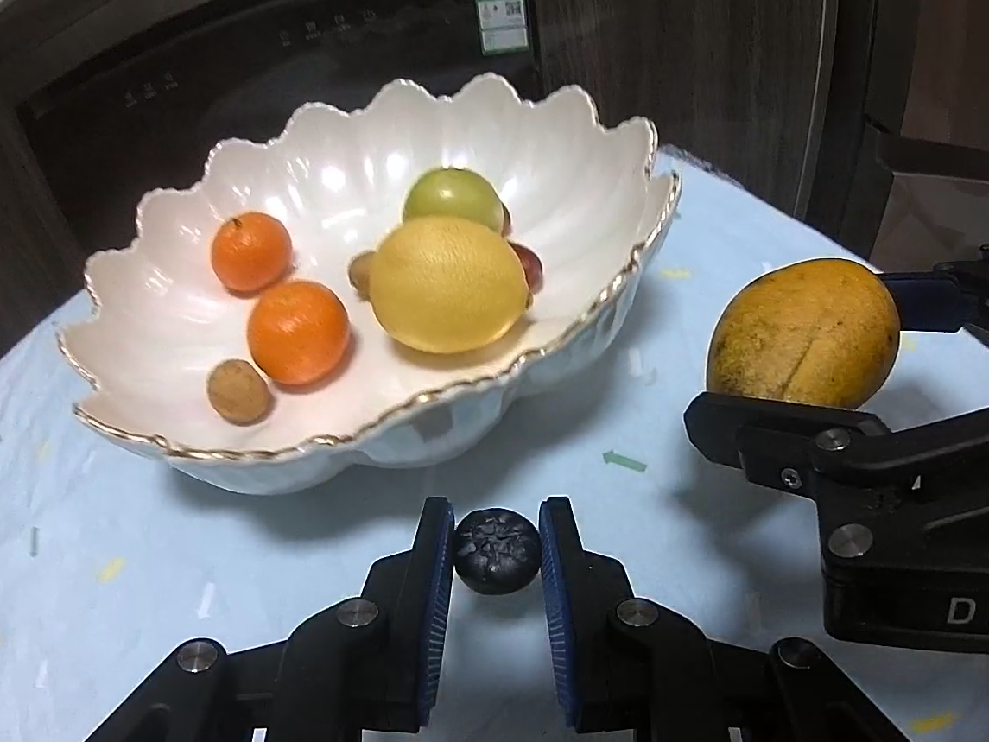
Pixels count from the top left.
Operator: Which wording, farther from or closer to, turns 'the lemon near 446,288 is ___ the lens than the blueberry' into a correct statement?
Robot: farther from
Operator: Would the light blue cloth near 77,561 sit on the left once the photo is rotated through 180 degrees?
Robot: no
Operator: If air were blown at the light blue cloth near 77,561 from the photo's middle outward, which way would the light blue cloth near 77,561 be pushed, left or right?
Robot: left
